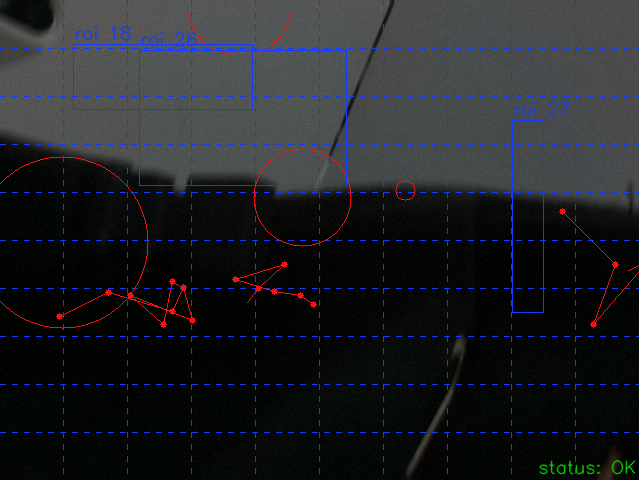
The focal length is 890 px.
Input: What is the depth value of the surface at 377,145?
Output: Approximately 897 millimetres
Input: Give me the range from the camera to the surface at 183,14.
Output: Approximately 833 millimetres
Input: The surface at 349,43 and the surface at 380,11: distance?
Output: Approximately 58 millimetres
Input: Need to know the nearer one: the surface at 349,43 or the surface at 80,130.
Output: The surface at 80,130
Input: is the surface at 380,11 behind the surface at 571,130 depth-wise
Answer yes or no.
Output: Yes
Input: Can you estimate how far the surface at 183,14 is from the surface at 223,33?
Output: Approximately 46 millimetres
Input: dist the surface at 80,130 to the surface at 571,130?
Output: Approximately 414 millimetres
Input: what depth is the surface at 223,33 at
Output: Approximately 861 millimetres
